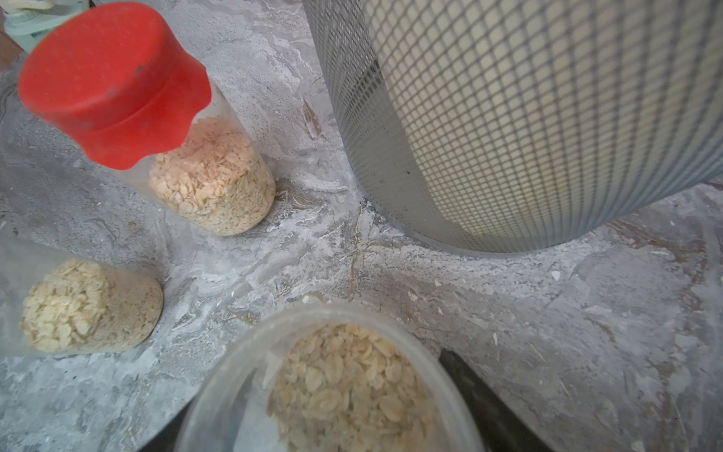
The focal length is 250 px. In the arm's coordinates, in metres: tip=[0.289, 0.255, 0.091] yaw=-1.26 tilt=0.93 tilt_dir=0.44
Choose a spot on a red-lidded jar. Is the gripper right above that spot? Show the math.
Red-lidded jar: pixel (111, 80)
Spot straight below the gripper: (367, 361)
Error right in the picture ≈ -0.088 m
Error up in the picture ≈ 0.093 m
Picture right, in the arm's axes = (cos(yaw), sin(yaw)) = (cos(-1.26), sin(-1.26)) = (0.306, -0.952)
Picture up, in the arm's axes = (-sin(yaw), cos(yaw)) = (0.952, 0.306)
Move = error right × picture right + error up × picture up = -0.088 × (0.306, -0.952) + 0.093 × (0.952, 0.306) = (0.062, 0.112) m
Goal = tip + move = (0.289, 0.255) + (0.062, 0.112) = (0.351, 0.367) m
Distance to move = √(0.062² + 0.112²) = 0.128 m
Lined up (within 0.02 m)? 0.128 ≥ 0.02, so no
